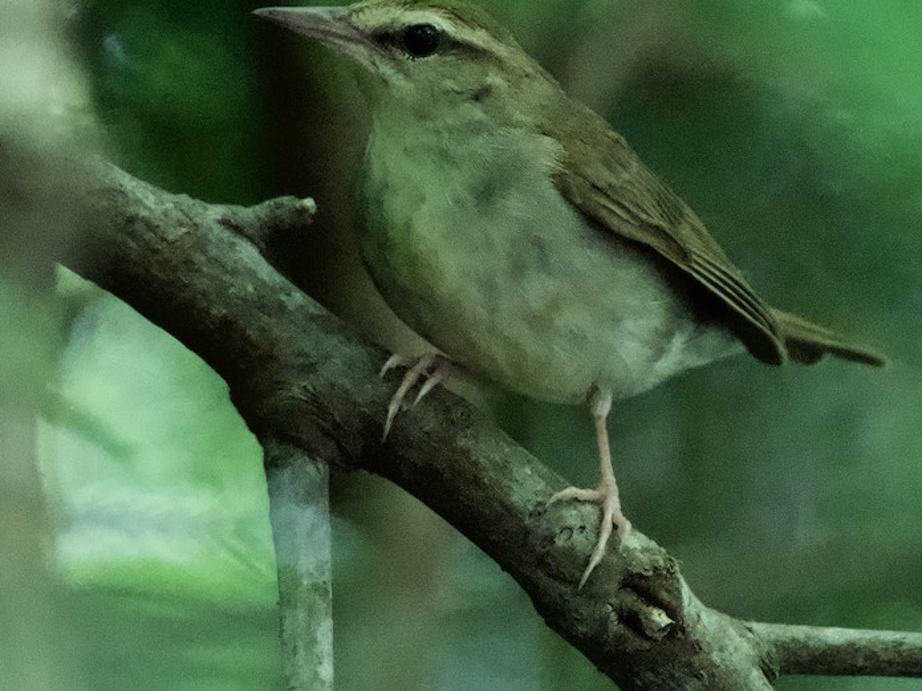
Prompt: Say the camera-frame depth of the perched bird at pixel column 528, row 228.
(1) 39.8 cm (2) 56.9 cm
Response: 1

